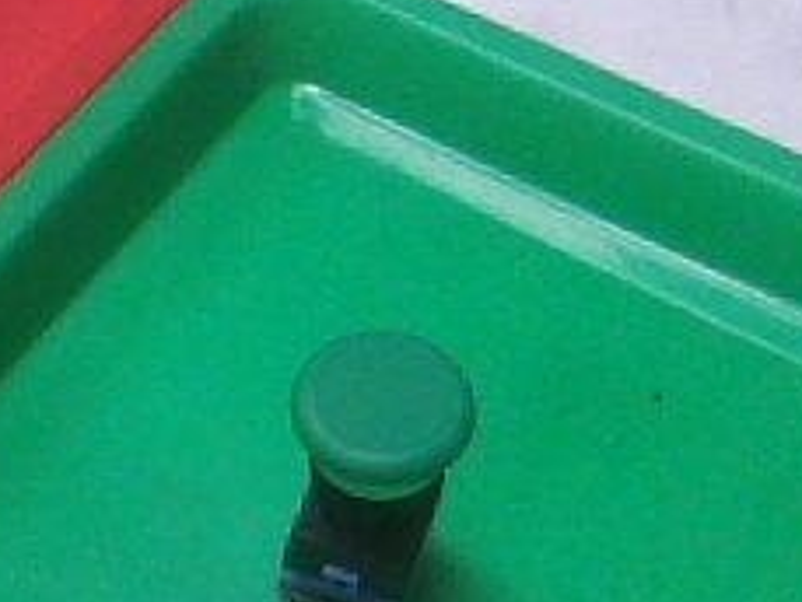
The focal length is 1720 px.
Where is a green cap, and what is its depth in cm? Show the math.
Pixel: (383, 404)
Edges: (322, 351), (440, 470)
Size in the image = √((440 - 322)² + (470 - 351)²) = 168 px
Actual size ≈ 3.6 cm
Distance = focal length · actual size / size in the image = 1720 · 3.6 / 168 = 36.9 cm
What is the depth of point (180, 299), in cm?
46.2
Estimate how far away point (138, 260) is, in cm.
46.8
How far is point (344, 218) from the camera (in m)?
0.478
